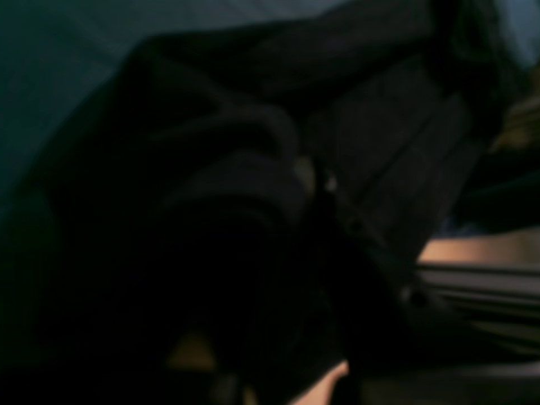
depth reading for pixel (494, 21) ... 36.8 centimeters
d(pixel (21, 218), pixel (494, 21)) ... 51.5 centimeters
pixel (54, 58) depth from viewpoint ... 14.3 centimeters
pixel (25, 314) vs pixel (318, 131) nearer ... Pixel (25, 314)
